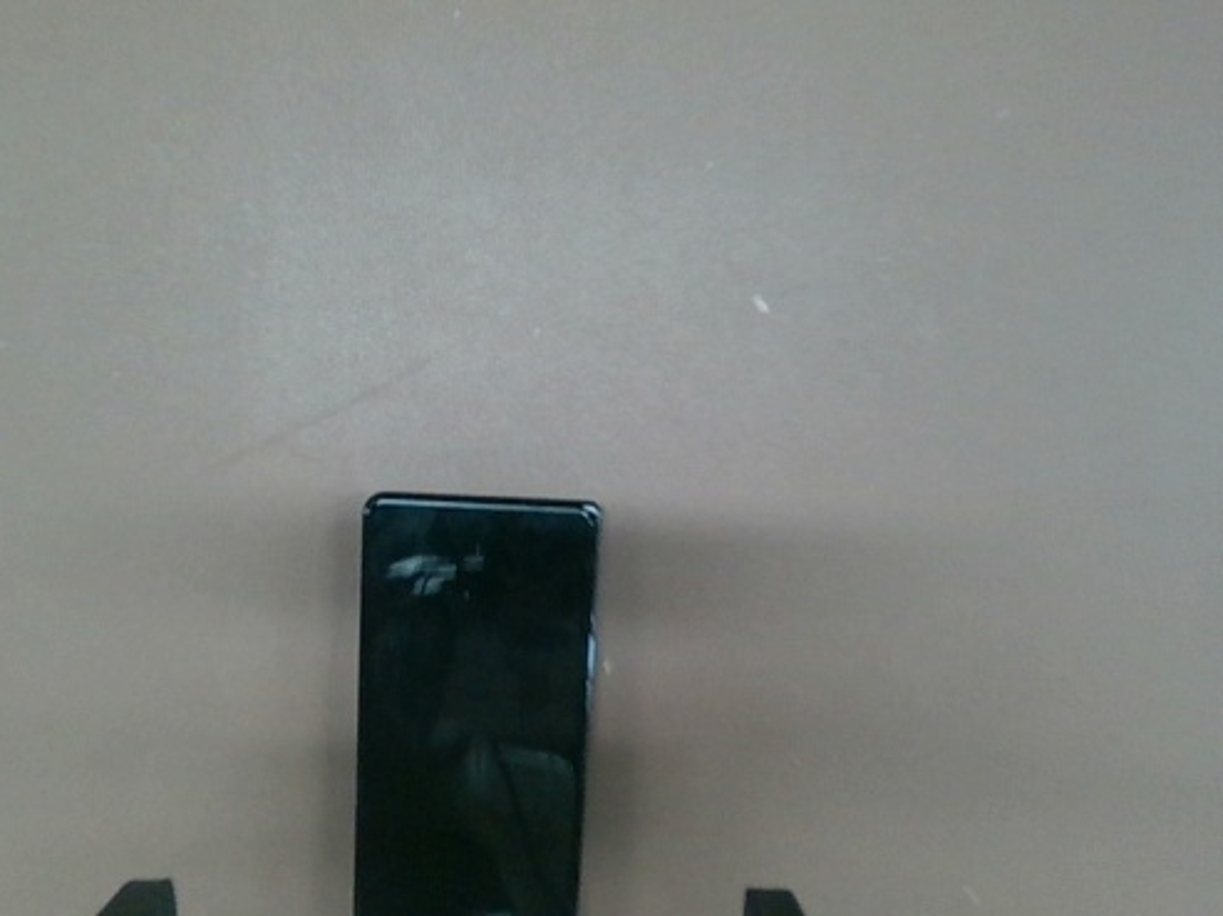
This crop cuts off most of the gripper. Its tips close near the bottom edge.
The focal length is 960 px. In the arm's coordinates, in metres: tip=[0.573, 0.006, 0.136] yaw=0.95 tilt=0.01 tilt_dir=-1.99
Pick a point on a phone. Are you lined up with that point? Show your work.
Phone: at (480, 641)
Spot straight below the gripper: (495, 708)
Error right in the picture ≈ -0.004 m
Error up in the picture ≈ 0.022 m
Picture right, in the arm's axes = (cos(yaw), sin(yaw)) = (cos(0.95), sin(0.95)) = (0.582, 0.813)
Picture up, in the arm's axes = (-sin(yaw), cos(yaw)) = (-0.813, 0.582)
Move = error right · picture right + error up · picture up = -0.004 · (0.582, 0.813) + 0.022 · (-0.813, 0.582) = (-0.020, 0.010) m
Target = tip + move = (0.573, 0.006) + (-0.020, 0.010) = (0.553, 0.016) m
Distance to move = √((-0.020)² + 0.010²) = 0.022 m
Lined up (within 0.02 m)? 0.022 ≥ 0.02, so no
